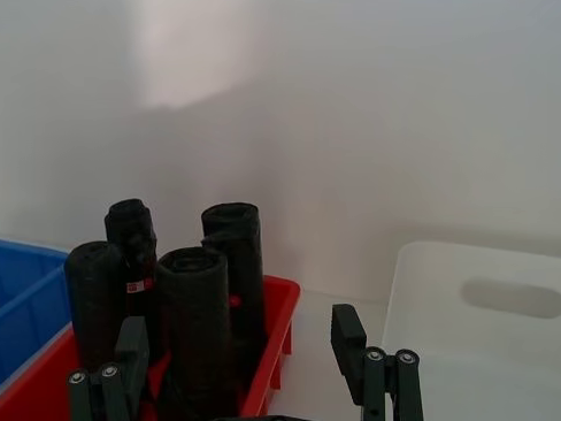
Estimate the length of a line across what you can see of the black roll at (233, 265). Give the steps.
Physical span ≈ 14.7 cm
Opposite edges: (230, 204), (239, 376)
Span in the image = √((239 - 230)² + (376 - 204)²) = 172 px
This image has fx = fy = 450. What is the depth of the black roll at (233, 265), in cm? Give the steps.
Distance = focal length × physical span / span in the image = 450 × 14.7 / 172 = 38.5 cm
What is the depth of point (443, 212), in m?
0.452
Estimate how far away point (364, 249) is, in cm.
49.8
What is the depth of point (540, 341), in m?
0.394
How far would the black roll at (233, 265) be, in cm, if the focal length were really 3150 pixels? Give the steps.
Distance = focal length × physical span / span in the image = 3150 × 14.7 / 172 = 269.2 cm
